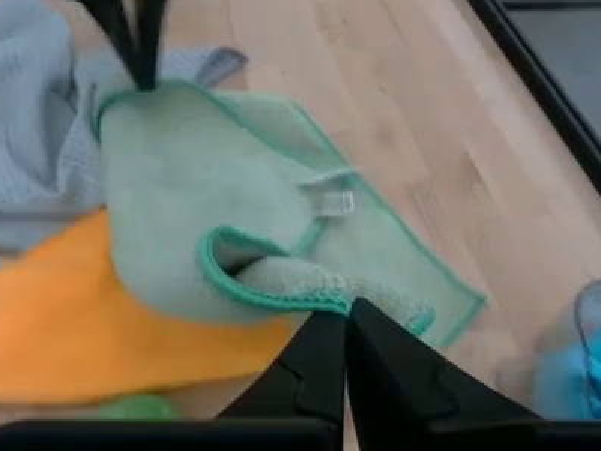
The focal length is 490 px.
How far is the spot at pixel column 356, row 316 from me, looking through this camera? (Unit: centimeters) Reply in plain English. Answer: The range from the camera to the spot at pixel column 356, row 316 is 9.4 centimeters.
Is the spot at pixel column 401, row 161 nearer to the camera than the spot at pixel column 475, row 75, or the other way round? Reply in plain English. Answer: Weighing the spot at pixel column 475, row 75 against the spot at pixel column 401, row 161 for camera distance, the nearer is the spot at pixel column 401, row 161.
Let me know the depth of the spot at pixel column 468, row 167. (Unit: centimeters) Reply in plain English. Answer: The spot at pixel column 468, row 167 sits 45.2 centimeters from the camera.
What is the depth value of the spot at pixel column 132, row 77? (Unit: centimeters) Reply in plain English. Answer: The camera is separated from the spot at pixel column 132, row 77 by 32.2 centimeters.
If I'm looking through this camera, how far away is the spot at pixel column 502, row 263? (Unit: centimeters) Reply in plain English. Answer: In this image, the depth of the spot at pixel column 502, row 263 is roughly 40.3 centimeters.
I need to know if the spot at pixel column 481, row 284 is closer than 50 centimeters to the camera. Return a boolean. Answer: true
